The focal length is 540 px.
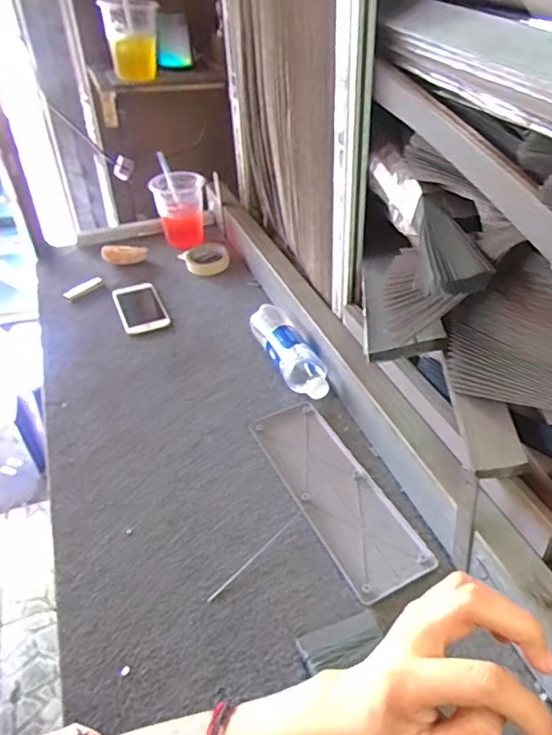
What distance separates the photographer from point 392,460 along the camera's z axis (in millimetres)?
720

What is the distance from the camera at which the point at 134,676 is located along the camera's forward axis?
1.759 feet

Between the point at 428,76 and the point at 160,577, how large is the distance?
2.010ft

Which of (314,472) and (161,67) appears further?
(161,67)

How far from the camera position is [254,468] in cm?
72.9

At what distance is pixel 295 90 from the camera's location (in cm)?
77.2

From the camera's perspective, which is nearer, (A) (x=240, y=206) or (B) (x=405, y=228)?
(B) (x=405, y=228)

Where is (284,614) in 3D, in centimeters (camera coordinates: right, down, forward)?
(0.9, 25.7, 57.1)

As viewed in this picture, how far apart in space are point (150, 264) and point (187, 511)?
2.414ft

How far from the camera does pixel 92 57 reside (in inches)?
48.57

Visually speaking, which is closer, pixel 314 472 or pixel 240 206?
pixel 314 472

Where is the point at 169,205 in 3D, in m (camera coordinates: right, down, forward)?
(-0.253, -0.384, 1.281)

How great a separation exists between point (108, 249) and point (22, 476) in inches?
55.59

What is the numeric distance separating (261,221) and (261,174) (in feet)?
0.488

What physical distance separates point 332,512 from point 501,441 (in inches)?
8.84

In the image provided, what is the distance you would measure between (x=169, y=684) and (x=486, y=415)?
1.340 ft

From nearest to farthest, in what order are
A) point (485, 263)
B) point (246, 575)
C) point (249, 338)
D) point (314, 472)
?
point (485, 263) → point (246, 575) → point (314, 472) → point (249, 338)

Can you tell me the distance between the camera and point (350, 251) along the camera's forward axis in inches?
30.29

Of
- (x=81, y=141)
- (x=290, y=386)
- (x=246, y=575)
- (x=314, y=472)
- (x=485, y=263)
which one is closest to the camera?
(x=485, y=263)

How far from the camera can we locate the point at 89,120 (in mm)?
1453

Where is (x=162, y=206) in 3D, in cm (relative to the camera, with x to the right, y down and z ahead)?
(-27.2, -38.5, 129.1)

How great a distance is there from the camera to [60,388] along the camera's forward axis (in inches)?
35.32

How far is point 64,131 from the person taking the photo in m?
1.601
